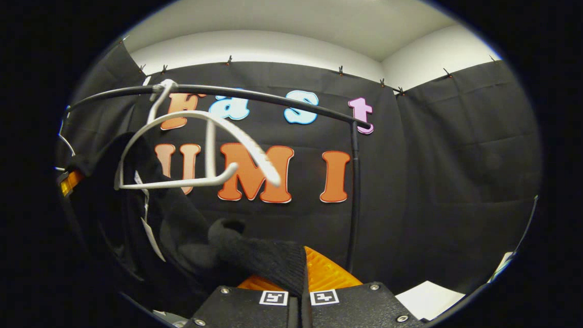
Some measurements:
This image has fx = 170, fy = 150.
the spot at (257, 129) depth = 87.8 centimetres.
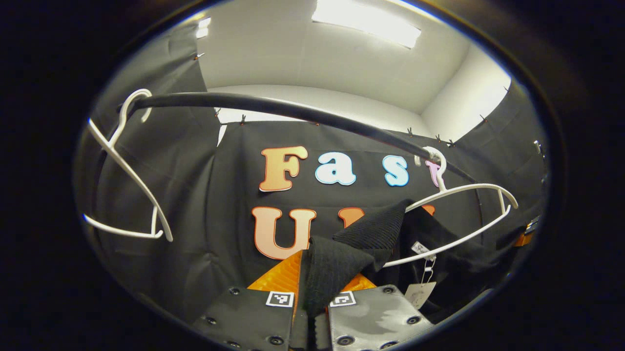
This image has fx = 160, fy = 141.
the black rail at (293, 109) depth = 14.1 centimetres.
